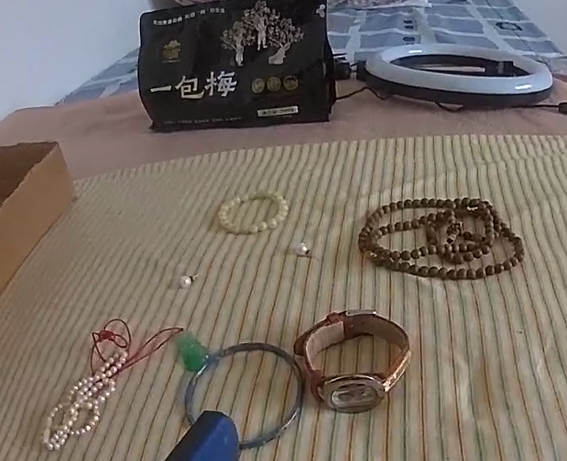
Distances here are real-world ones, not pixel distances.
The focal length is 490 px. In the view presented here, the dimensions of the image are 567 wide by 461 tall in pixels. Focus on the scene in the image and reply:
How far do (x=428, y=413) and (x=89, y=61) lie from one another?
108.9cm

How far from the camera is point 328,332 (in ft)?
0.90

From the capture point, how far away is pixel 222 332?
0.31 m

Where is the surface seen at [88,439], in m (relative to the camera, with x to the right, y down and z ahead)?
(-0.123, 0.116, 0.253)

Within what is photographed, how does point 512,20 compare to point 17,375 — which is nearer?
point 17,375

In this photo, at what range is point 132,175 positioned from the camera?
0.51 metres

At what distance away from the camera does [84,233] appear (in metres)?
0.44

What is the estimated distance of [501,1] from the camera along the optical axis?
48.81 inches

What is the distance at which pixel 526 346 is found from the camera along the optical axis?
24.9 centimetres

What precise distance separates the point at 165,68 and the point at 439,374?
481 millimetres

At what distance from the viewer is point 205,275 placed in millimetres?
352

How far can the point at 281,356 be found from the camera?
28.0 cm

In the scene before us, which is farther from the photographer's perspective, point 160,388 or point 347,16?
point 347,16

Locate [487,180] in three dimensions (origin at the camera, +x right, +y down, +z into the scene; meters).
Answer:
(0.174, -0.046, 0.391)

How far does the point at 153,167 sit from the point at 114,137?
15.7 centimetres

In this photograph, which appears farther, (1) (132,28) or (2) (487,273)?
(1) (132,28)

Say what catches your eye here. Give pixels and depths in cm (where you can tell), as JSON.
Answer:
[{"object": "thin blue-grey bangle", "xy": [245, 393]}, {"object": "cream bead bracelet", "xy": [255, 212]}, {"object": "brown leather-strap wristwatch", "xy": [351, 366]}, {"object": "small green pendant", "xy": [192, 352], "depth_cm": 29.4}, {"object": "coiled brown bead necklace", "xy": [442, 236]}, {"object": "white pearl strand", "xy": [80, 401]}]
